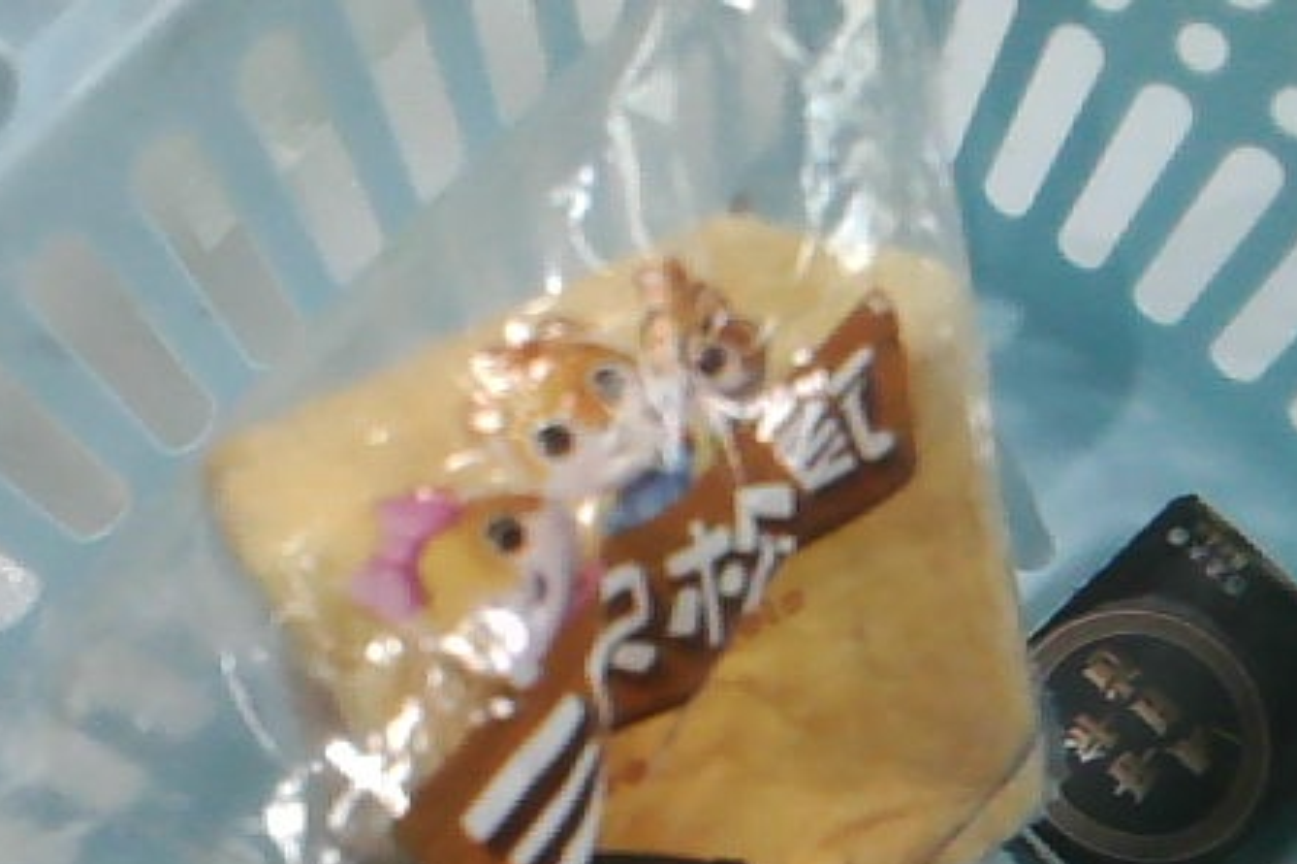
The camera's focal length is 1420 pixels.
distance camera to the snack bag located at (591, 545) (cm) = 11
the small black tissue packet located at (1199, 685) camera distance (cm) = 27
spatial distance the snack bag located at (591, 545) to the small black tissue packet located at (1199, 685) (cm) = 20
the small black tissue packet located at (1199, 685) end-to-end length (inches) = 3
